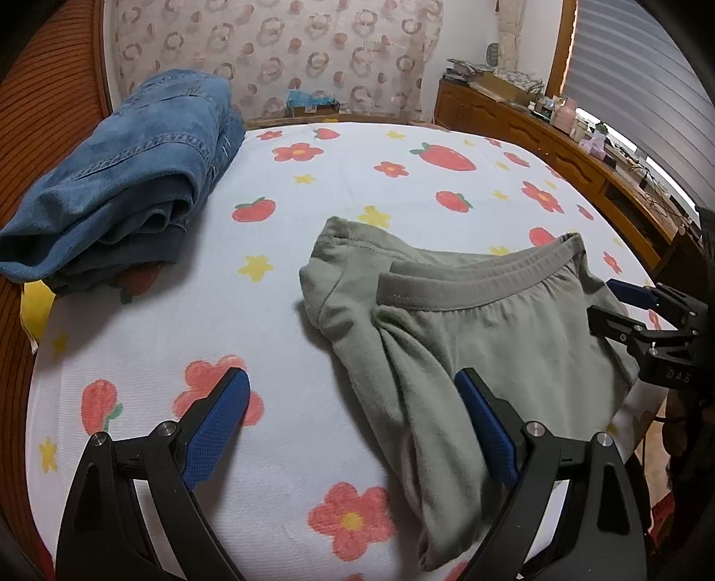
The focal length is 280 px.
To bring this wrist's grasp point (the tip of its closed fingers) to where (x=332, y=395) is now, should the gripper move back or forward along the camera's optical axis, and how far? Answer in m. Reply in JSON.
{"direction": "back", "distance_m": 0.020}

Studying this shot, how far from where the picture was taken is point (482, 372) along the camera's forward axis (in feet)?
0.366

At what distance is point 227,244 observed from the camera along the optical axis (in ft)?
0.529

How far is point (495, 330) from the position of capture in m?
0.124

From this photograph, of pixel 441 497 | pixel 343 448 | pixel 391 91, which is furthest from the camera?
pixel 391 91

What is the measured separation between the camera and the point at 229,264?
0.151 meters

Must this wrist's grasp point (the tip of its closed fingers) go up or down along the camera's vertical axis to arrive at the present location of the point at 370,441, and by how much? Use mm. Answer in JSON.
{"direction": "down", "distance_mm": 21}

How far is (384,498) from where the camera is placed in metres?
0.085

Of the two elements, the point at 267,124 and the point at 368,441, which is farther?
the point at 267,124

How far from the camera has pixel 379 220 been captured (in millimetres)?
186

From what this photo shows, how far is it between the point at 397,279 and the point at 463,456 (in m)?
0.075

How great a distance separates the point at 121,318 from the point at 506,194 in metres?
0.346

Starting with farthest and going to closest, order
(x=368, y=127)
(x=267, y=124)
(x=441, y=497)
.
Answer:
(x=267, y=124), (x=368, y=127), (x=441, y=497)

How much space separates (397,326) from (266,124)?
48.75 inches

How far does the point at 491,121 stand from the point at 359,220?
170.3 cm

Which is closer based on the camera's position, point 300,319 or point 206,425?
point 206,425

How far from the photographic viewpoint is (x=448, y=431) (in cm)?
8.3

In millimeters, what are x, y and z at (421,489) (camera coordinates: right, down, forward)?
(25, 67, 78)

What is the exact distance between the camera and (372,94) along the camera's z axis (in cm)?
152.7

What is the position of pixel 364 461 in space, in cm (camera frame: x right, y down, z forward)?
(0.6, 6.3, 9.4)

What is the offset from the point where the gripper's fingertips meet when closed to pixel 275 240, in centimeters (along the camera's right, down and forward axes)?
(-4.6, -7.2, 3.6)

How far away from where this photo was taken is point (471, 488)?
7.2 cm

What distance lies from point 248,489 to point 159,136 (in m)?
0.183

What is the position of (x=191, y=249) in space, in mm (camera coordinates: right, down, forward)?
(-104, -33, 157)

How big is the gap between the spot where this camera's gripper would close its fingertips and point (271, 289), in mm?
59

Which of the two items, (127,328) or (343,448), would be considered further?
(127,328)

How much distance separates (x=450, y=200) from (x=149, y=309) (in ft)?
0.780
